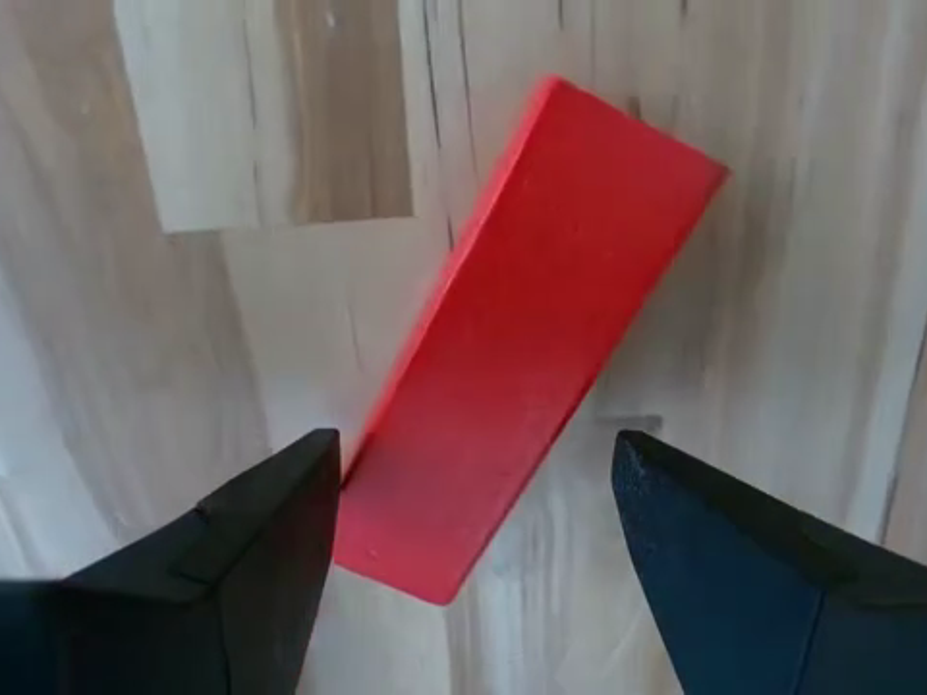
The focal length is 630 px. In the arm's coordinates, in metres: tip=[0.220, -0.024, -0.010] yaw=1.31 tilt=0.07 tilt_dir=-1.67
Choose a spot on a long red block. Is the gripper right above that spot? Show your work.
Long red block: at (595, 199)
Going straight down, the gripper lands at: (489, 462)
Offset right in the image ≈ 0.013 m
Offset up in the image ≈ 0.046 m
Image right, in the arm's axes = (cos(yaw), sin(yaw)) = (cos(1.31), sin(1.31)) = (0.258, 0.966)
Image up, in the arm's axes = (-sin(yaw), cos(yaw)) = (-0.966, 0.258)
Move = offset right × image right + offset up × image up = 0.013 × (0.258, 0.966) + 0.046 × (-0.966, 0.258) = (-0.041, 0.024) m
Target = tip + move = (0.220, -0.024) + (-0.041, 0.024) = (0.179, 0.000) m
Distance to move = √((-0.041)² + 0.024²) = 0.048 m
Lined up (within 0.02 m)? 0.048 ≥ 0.02, so no
